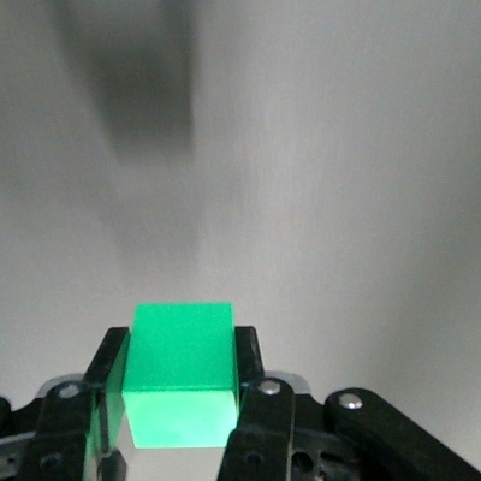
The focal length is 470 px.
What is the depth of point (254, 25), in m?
0.181
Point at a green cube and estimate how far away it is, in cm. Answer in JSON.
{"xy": [179, 387], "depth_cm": 13.1}
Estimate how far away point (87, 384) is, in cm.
12.1
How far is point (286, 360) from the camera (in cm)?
32.1
